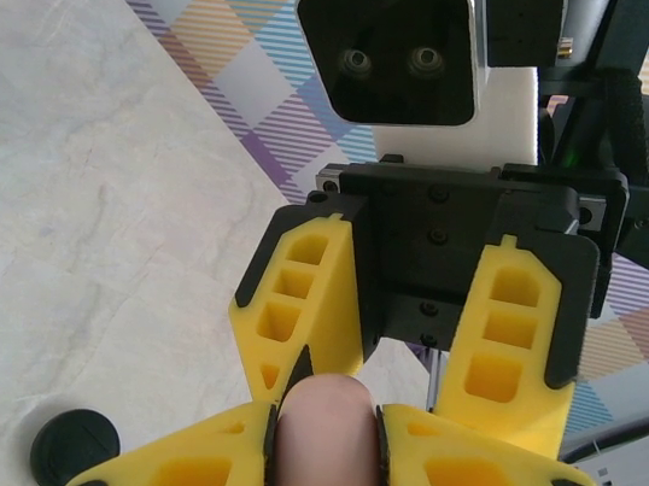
- Depth estimate for the spot at (x=410, y=65), please.
- approximately 4.5 inches
- Distance, the spot at (x=270, y=5) to the spot at (x=385, y=180)?
- approximately 21.8 inches
- Estimate the distance that separates the spot at (x=317, y=93) and the spot at (x=410, y=65).
- approximately 21.8 inches
